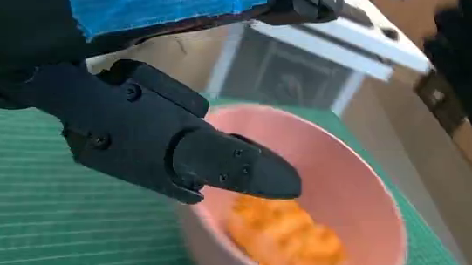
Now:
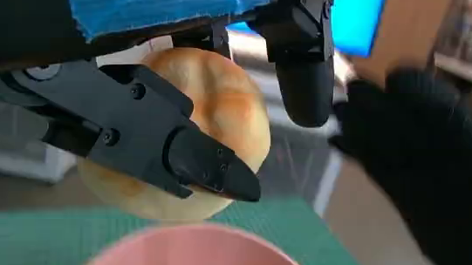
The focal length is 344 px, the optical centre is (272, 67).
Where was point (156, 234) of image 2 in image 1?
[241, 108]
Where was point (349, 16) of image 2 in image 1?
out of view
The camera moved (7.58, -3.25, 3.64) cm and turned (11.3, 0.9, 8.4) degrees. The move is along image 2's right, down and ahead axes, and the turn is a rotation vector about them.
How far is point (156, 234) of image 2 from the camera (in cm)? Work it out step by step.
Match in image 1: (241, 108)
Lens distortion: small
Without the rotation = (241, 108) rotated by (-11.3, -0.9, -8.4) degrees = (246, 184)
Disparity in x = 246 - 156 = 90 px
Pixels from centre = 246 - 272 = -26 px
Depth = (focal length × move right - pixels from centre × move ahead) / disparity = (344 × 7.58 - (-26) × 3.64) / 90 = (2607.52 - (-94.64)) / 90 = 2702.16 / 90 = 30.0 cm
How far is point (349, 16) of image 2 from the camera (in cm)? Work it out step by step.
Match in image 1: out of view, so can't triangulate
Depth ≈ 123.9 cm
